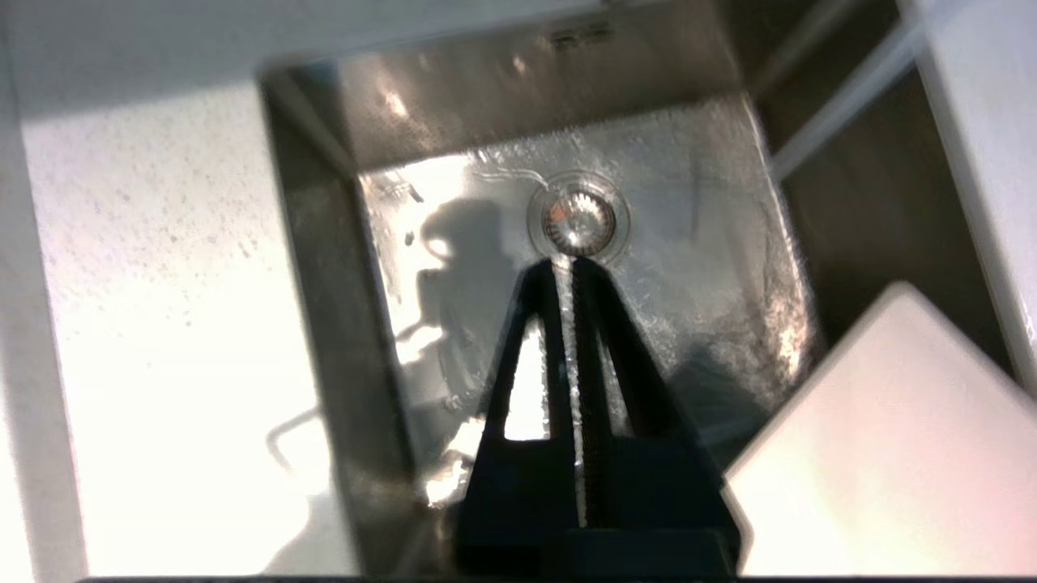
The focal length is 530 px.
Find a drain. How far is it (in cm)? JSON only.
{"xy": [578, 219], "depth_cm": 62.7}
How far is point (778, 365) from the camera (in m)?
0.604
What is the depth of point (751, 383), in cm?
60.1
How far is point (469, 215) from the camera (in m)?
0.616
